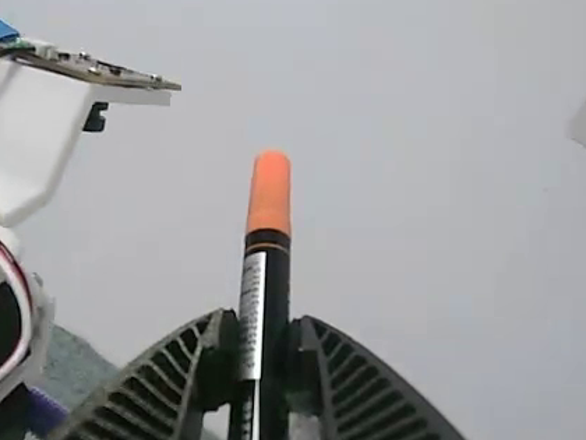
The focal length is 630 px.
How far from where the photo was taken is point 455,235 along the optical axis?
45.5 centimetres

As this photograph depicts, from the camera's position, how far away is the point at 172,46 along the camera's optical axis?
1.677 ft

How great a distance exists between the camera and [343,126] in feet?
1.55

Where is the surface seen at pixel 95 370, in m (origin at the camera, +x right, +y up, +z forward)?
(-0.149, -0.113, 0.481)

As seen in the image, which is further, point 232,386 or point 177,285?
point 177,285

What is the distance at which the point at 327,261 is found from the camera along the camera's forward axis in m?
0.49

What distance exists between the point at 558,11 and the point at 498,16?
0.04 m

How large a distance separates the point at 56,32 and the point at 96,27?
0.04m

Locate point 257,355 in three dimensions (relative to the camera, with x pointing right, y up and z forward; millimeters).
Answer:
(-7, -26, 124)

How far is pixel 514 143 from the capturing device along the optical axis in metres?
0.43

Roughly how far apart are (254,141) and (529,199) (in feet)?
0.69

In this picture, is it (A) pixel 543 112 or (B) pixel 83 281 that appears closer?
(A) pixel 543 112

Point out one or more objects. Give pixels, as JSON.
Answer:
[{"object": "pen", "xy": [256, 289]}]

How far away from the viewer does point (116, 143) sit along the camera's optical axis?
53.7 centimetres

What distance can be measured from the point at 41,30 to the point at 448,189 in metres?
0.38

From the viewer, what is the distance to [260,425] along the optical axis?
0.12 metres

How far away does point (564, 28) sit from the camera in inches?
16.38

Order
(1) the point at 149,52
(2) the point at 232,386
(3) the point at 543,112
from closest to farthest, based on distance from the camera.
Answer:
(2) the point at 232,386 < (3) the point at 543,112 < (1) the point at 149,52
